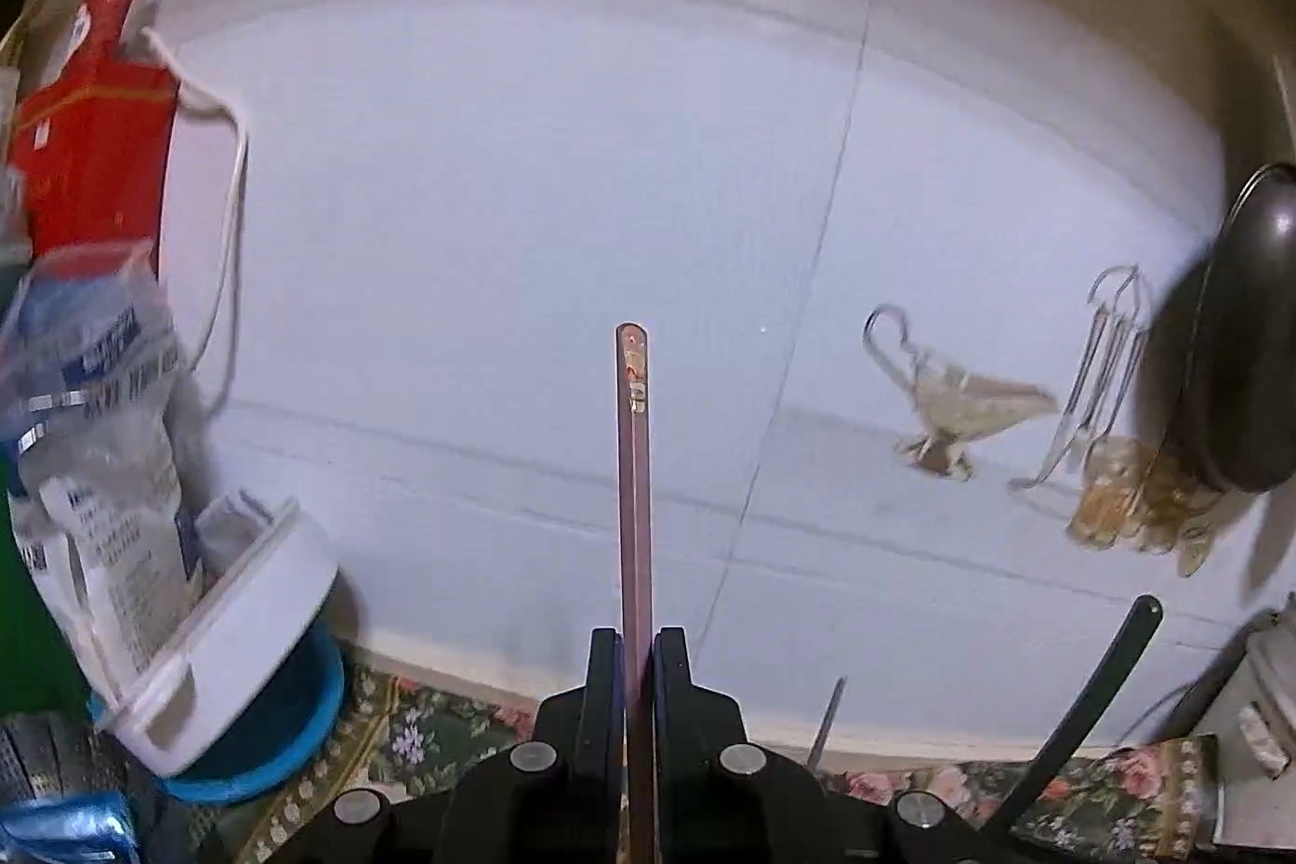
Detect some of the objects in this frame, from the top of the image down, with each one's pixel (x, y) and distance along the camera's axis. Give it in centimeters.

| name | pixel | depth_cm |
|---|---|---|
| hanging metal utensil | [1117, 325] | 24.1 |
| blue plastic basin | [279, 731] | 31.2 |

